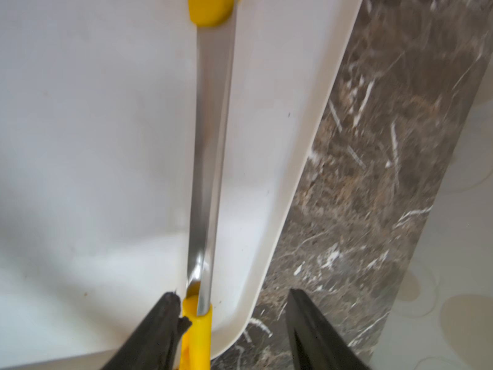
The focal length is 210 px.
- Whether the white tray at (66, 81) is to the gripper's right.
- No
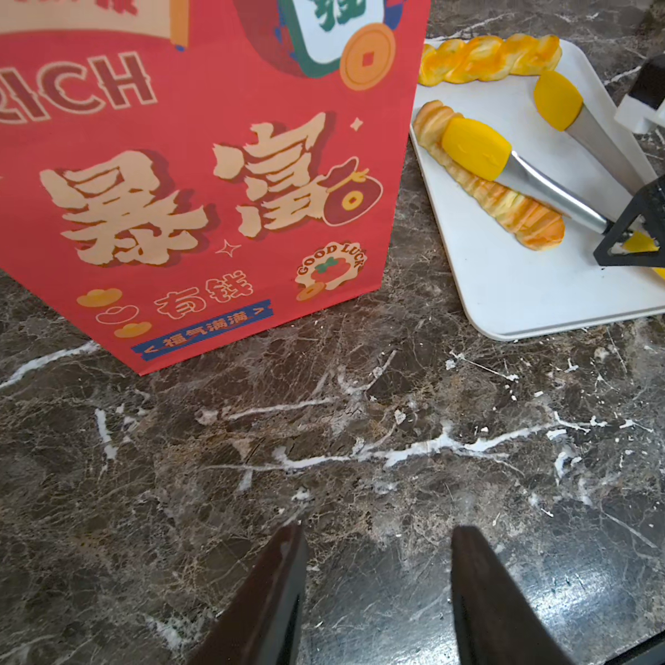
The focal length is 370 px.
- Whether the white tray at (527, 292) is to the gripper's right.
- Yes
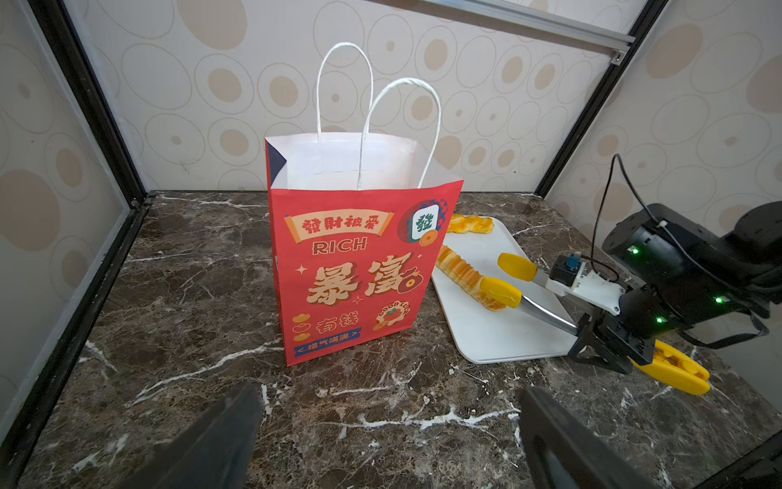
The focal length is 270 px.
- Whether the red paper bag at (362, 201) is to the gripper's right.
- No
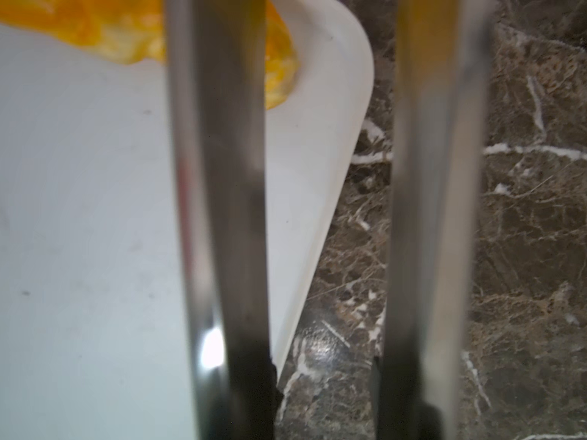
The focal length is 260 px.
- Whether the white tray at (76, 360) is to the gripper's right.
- No
